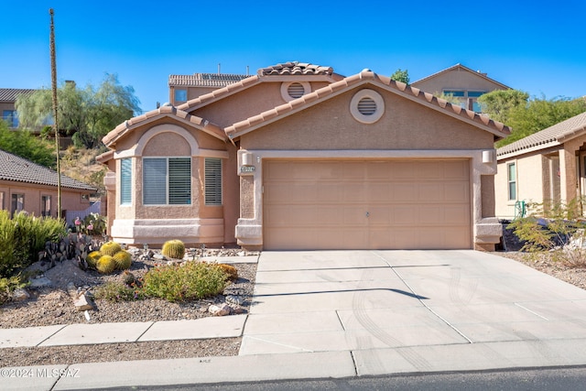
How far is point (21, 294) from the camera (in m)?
8.375
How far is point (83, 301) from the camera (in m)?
7.910
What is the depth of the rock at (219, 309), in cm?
762.3
